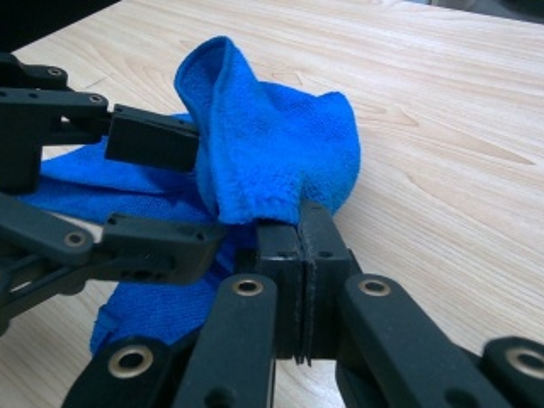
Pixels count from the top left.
Question: i need the depth for point <160, 204>
Use cm.
Answer: Judging by eye, point <160, 204> is 22.1cm from the camera.

Question: Is the cloth @ <271, 128> at a shallower depth than point <24, 242>?
Answer: No

Question: What distance is point <536, 79> from the camera at, in cm?
Answer: The depth of point <536, 79> is 28.6cm.

Question: What distance separates point <243, 184> from the camera, in cm?
Answer: Relative to the camera, point <243, 184> sits at a depth of 11.3cm.

Question: Is point <332, 310> less than 10cm from the camera?
Answer: Yes

Question: Estimate the distance between the camera and point <515, 310>. Use cm.
Answer: In camera coordinates, point <515, 310> has a depth of 17.2cm.

Question: At what distance from the camera does point <208, 259> appear, in cm?
Answer: In camera coordinates, point <208, 259> has a depth of 11.2cm.

Question: How far is the cloth @ <271, 128> located from point <24, 242>, in cm?
Answer: distance from the cloth @ <271, 128> to point <24, 242> is roughly 10.3cm

